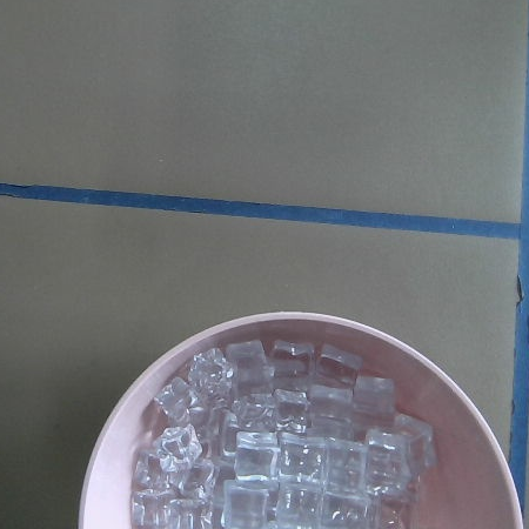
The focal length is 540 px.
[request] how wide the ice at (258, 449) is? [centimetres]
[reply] 2.2 cm
